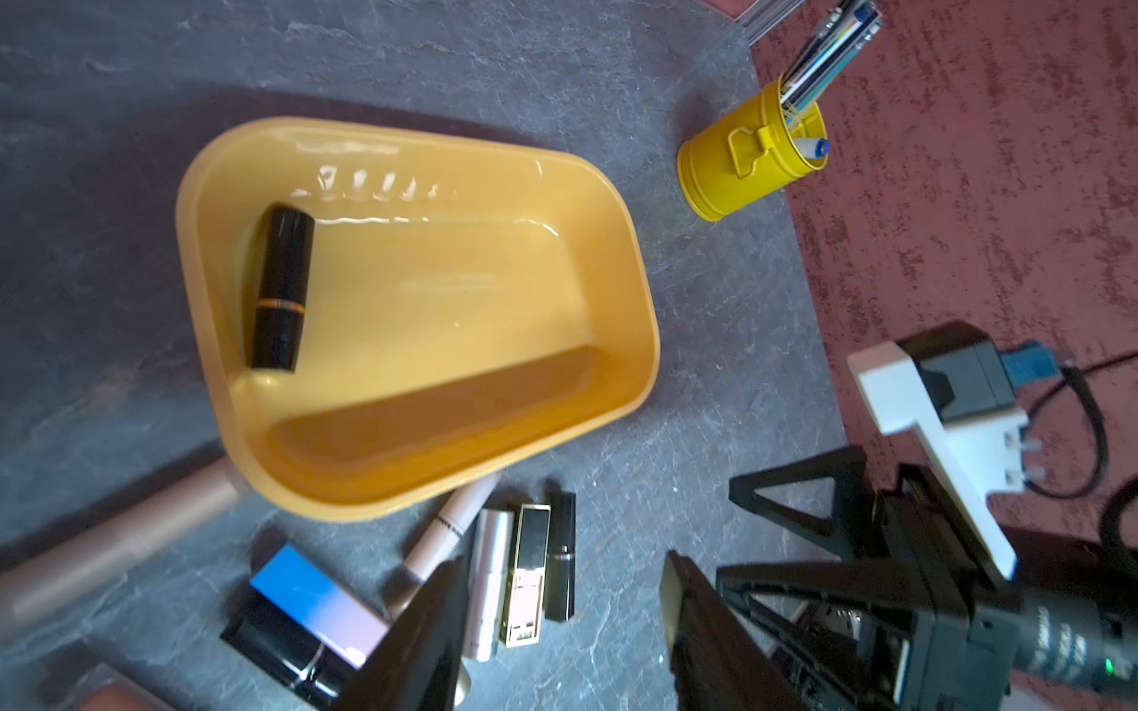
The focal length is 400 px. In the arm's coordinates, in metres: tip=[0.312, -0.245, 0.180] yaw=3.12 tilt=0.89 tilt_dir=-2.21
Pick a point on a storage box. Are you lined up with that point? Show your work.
Storage box: at (643, 345)
Where the gripper would land if it went straight down: (392, 503)
Offset right in the image ≈ 0.150 m
Offset up in the image ≈ 0.095 m
Image right, in the arm's axes = (cos(yaw), sin(yaw)) = (cos(3.12), sin(3.12)) = (-1.000, 0.022)
Image up, in the arm's axes = (-sin(yaw), cos(yaw)) = (-0.022, -1.000)
Move = offset right × image right + offset up × image up = 0.150 × (-1.000, 0.022) + 0.095 × (-0.022, -1.000) = (-0.152, -0.092) m
Goal = tip + move = (0.312, -0.245) + (-0.152, -0.092) = (0.160, -0.337) m
Distance to move = √((-0.152)² + (-0.092)²) = 0.178 m
Lined up (within 0.02 m)? 0.178 ≥ 0.02, so no
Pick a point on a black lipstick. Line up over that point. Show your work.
Black lipstick: at (280, 290)
Where the gripper would land if it went straight down: (392, 503)
Offset right in the image ≈ -0.066 m
Offset up in the image ≈ 0.101 m
Image right, in the arm's axes = (cos(yaw), sin(yaw)) = (cos(3.12), sin(3.12)) = (-1.000, 0.022)
Image up, in the arm's axes = (-sin(yaw), cos(yaw)) = (-0.022, -1.000)
Move = offset right × image right + offset up × image up = -0.066 × (-1.000, 0.022) + 0.101 × (-0.022, -1.000) = (0.064, -0.102) m
Goal = tip + move = (0.312, -0.245) + (0.064, -0.102) = (0.376, -0.347) m
Distance to move = √(0.064² + (-0.102)²) = 0.120 m
Already lined up (within 0.02 m)? 0.120 ≥ 0.02, so no
